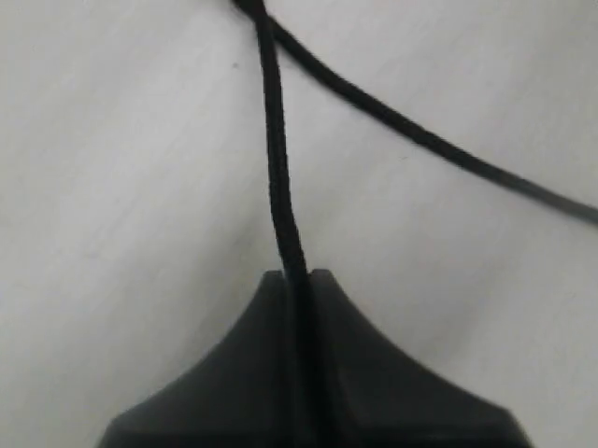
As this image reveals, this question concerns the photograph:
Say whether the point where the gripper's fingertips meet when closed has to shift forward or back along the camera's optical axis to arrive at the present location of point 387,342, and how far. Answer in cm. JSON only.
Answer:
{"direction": "back", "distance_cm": 3.7}

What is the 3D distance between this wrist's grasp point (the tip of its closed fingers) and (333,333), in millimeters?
36

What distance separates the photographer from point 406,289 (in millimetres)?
191

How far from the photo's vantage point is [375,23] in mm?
186

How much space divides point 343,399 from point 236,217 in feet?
0.430

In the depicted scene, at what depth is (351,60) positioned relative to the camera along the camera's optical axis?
18.6 centimetres

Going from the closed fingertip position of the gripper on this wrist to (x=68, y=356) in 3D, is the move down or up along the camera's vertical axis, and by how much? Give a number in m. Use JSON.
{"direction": "down", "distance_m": 0.028}

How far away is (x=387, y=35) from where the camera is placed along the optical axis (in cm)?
18.7

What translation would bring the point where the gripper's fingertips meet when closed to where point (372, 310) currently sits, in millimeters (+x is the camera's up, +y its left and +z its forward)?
(-13, -29, 71)

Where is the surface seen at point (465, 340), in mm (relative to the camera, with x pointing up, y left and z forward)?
(-58, -70, 194)

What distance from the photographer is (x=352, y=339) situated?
3.24 inches

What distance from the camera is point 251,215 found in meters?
0.188

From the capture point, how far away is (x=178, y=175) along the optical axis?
0.606ft

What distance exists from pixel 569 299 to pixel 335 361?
16.7cm

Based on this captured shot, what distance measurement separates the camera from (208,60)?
0.605 feet

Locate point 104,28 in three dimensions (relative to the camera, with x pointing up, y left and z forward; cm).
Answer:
(6.8, 7.5, 18.1)

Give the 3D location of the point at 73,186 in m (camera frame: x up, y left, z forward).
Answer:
(0.007, 0.088, 0.181)

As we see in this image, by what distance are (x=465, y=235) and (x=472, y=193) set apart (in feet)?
0.059

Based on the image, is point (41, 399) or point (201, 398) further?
point (41, 399)

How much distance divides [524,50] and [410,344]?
0.429 feet

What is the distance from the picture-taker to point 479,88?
0.631ft

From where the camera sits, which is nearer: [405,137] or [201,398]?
[201,398]

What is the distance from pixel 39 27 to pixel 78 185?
62 millimetres

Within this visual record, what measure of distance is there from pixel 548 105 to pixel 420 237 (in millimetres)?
79
